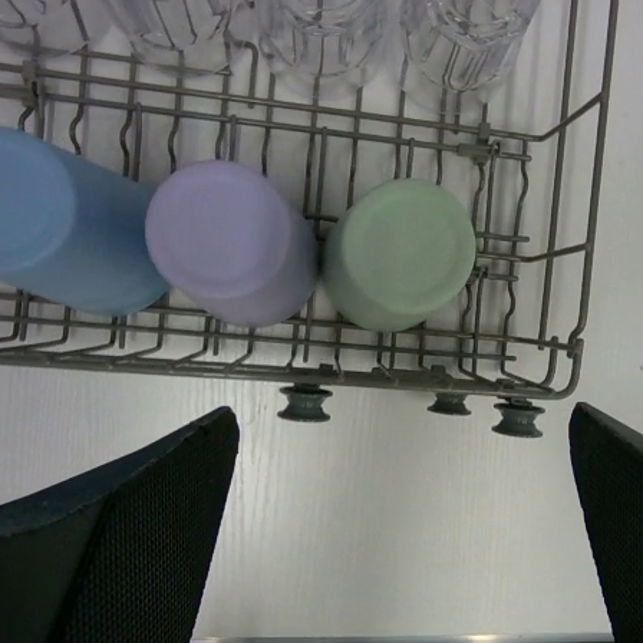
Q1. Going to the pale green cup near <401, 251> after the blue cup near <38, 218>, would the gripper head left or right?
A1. Right.

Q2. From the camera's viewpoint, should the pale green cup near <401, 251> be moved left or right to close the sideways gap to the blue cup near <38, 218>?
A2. Left.

